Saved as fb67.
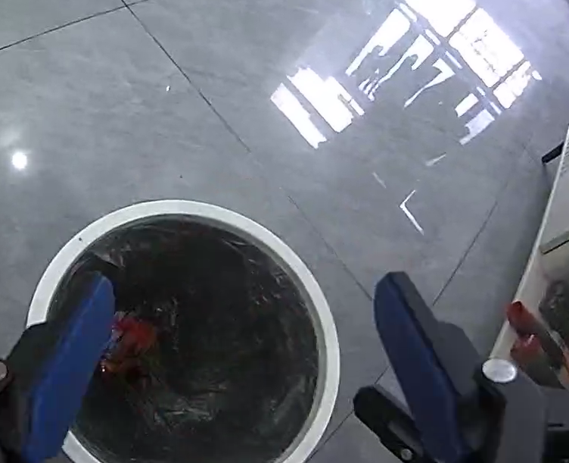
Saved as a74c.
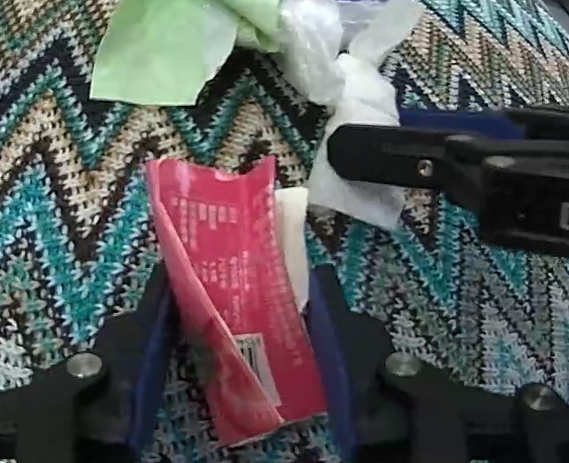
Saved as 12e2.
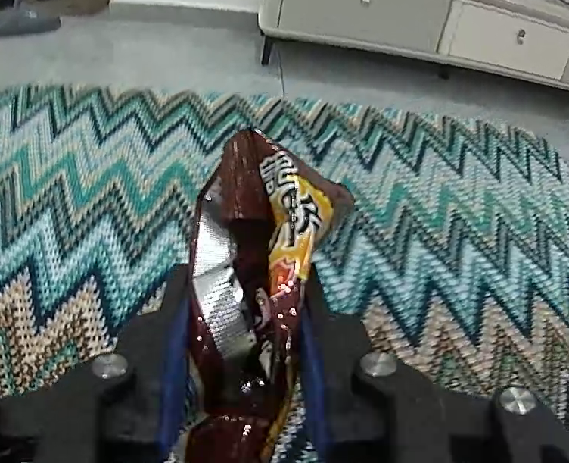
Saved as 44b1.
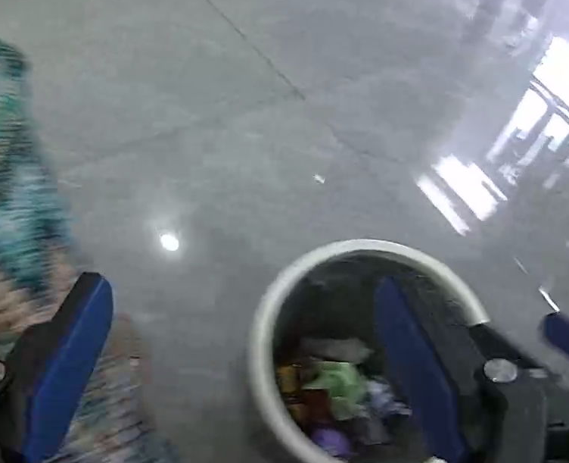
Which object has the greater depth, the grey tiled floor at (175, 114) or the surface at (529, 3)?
I'd go with the surface at (529, 3).

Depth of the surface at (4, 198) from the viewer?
Approximately 187 millimeters.

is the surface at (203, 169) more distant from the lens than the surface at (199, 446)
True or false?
true

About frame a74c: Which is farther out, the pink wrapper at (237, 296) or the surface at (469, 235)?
The surface at (469, 235) is further.

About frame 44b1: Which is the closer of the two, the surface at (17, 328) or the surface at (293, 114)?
Closer: the surface at (17, 328)

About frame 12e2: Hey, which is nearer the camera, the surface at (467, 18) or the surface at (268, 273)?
The surface at (268, 273), by the look of it.

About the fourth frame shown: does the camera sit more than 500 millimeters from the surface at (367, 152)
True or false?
true

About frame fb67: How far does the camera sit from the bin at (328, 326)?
That's 407 millimeters.

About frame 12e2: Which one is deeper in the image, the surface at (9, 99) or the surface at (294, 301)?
The surface at (9, 99), by depth.

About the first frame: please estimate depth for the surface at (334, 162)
Estimated at 854 millimeters.

